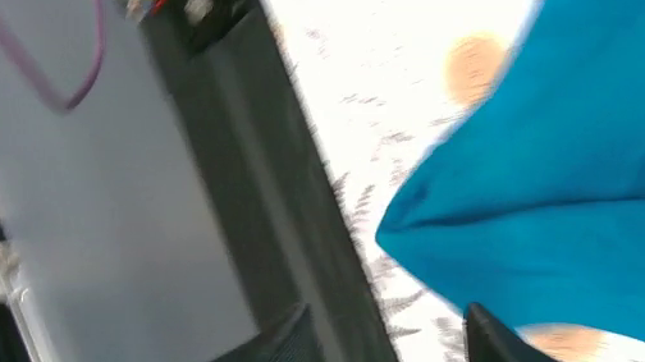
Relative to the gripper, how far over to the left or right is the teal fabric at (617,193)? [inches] Probably 4.3in to the right.
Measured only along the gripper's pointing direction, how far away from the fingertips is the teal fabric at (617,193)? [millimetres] I'd say 92mm.
